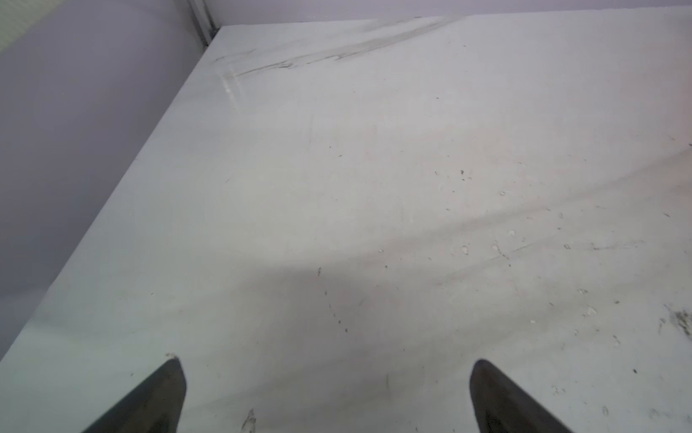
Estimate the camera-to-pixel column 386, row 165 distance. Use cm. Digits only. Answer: 23.5
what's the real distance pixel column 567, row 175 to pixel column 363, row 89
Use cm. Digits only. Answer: 18.4
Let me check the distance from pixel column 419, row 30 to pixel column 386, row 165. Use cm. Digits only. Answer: 19.4
